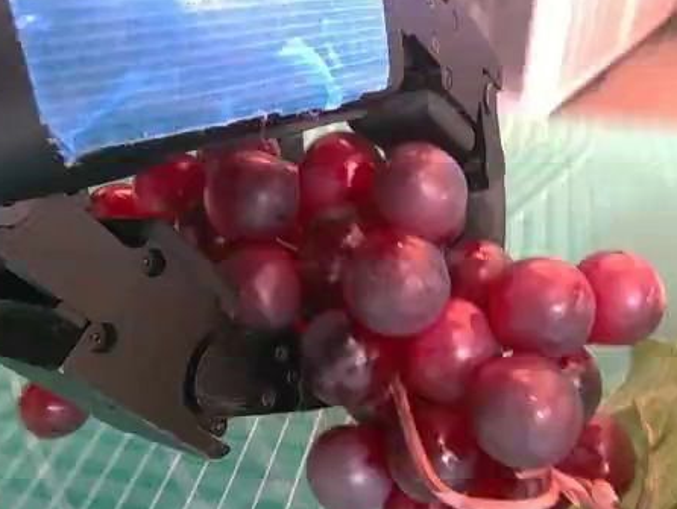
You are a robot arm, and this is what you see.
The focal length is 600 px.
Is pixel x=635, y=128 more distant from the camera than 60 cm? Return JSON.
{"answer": false}
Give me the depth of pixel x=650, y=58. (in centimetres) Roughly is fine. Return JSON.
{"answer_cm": 218}
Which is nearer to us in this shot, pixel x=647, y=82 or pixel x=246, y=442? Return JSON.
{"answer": "pixel x=246, y=442"}
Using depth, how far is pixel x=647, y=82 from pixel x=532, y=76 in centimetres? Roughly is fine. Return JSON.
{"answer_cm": 59}
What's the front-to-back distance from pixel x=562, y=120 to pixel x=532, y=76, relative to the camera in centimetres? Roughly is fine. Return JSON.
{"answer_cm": 144}
